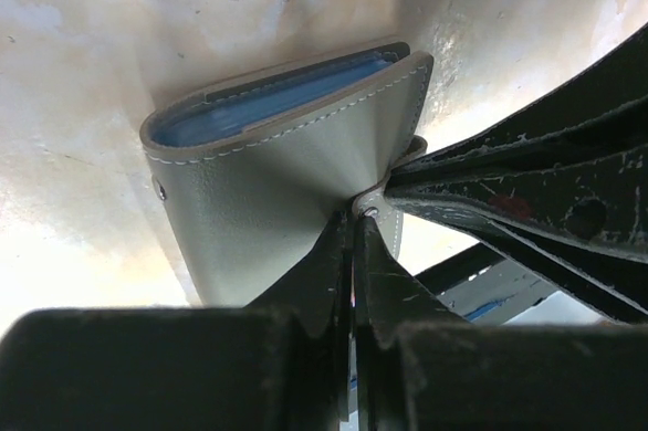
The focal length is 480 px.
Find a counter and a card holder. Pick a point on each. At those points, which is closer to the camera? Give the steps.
Counter: at (7, 66), depth ~ 8.9 cm
Card holder: at (283, 177), depth ~ 12.3 cm
Compare the depths: 8.9 < 12.3
Answer: counter
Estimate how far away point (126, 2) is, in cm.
9.2
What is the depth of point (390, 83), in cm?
12.3
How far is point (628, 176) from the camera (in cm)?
7.9
